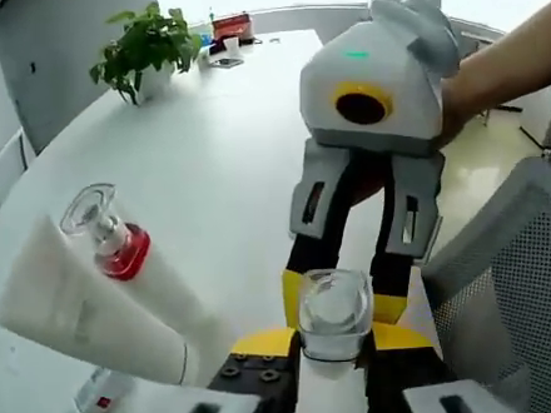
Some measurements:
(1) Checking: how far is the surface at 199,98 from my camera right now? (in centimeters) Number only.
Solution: 68.5
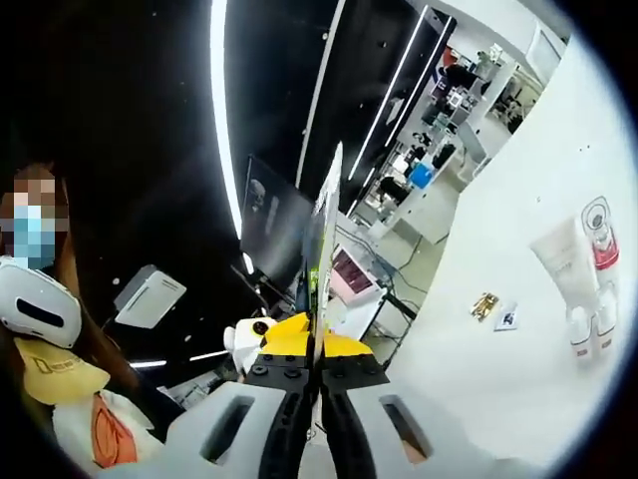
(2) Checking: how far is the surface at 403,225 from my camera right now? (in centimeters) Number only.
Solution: 376.8
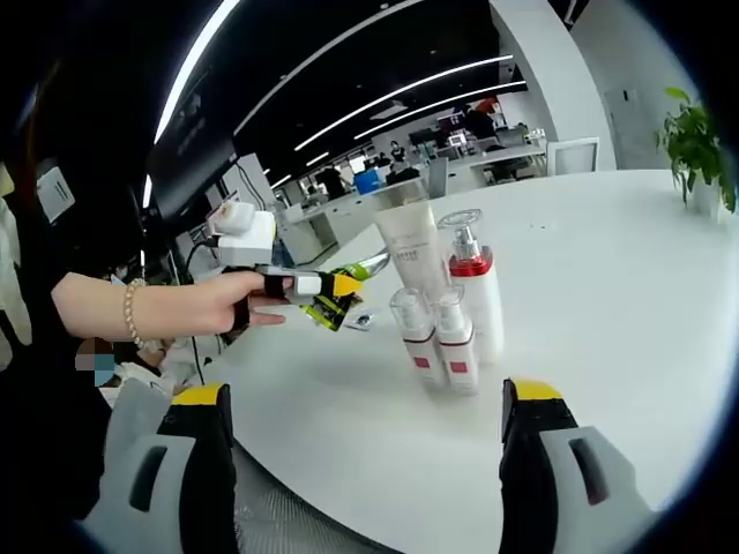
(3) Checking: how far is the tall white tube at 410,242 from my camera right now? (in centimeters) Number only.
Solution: 22.4
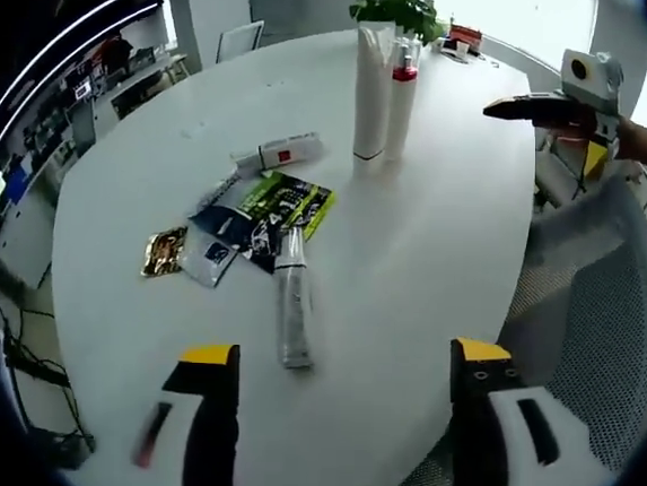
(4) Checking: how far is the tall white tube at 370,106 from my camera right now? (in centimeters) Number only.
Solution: 20.4
